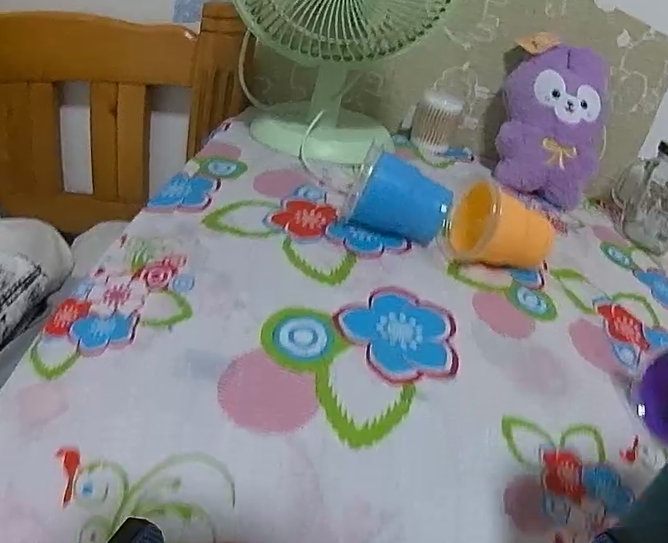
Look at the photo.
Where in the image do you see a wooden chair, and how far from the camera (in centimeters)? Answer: (53, 105), 68 centimeters
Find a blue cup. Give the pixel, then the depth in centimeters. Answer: (396, 202), 41 centimeters
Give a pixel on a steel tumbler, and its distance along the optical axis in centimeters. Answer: No steel tumbler in this image.
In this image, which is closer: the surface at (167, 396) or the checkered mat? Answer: Checkered mat not found.
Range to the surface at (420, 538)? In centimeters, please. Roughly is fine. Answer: 21 centimeters.
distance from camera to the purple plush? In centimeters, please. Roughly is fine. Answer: 57 centimeters.
